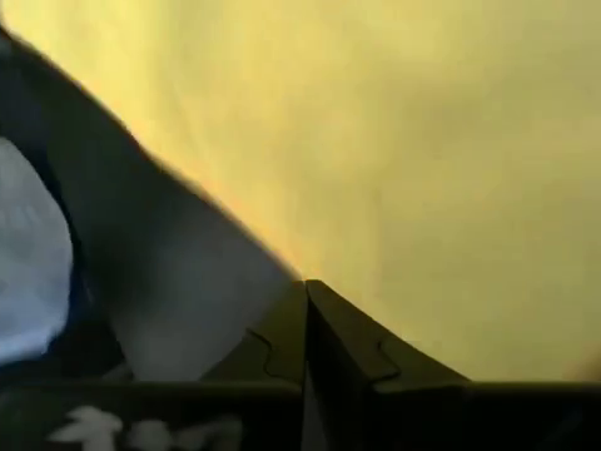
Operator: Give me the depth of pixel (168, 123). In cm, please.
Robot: 16.8 cm.
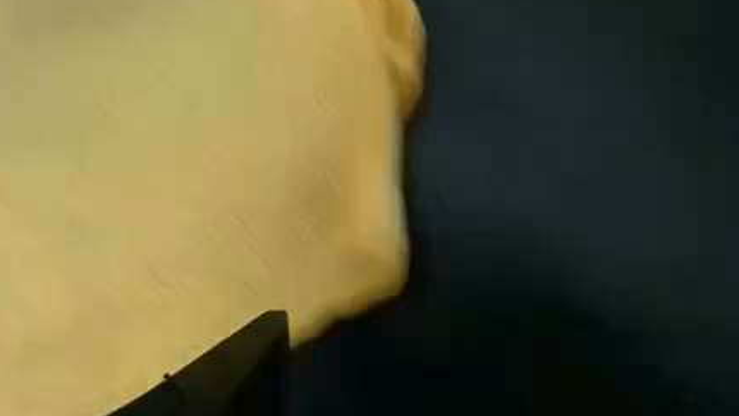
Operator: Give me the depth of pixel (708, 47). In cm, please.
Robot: 12.6 cm.
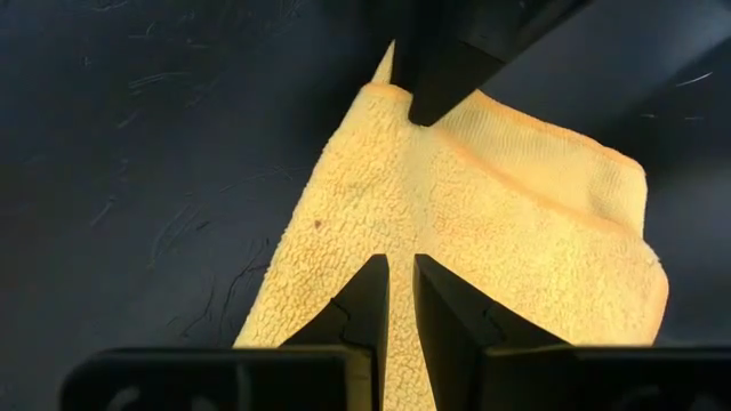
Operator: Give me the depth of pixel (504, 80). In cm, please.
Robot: 20.8 cm.
